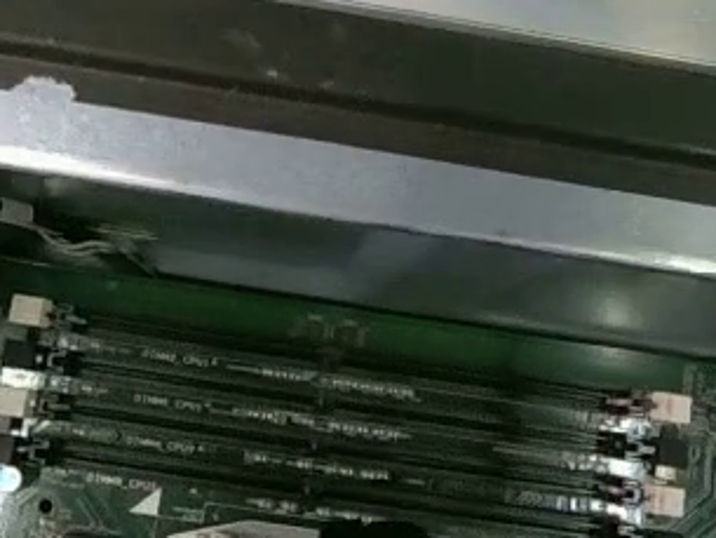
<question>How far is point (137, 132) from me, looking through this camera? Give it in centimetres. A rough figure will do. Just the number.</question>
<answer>8</answer>
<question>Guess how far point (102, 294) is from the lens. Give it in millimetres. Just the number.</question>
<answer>223</answer>
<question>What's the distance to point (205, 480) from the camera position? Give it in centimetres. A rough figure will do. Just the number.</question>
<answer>22</answer>
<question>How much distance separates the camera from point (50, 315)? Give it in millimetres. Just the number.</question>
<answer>208</answer>
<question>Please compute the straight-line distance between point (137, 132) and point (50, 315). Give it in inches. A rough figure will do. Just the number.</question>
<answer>5</answer>
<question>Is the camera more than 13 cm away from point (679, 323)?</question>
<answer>Yes</answer>
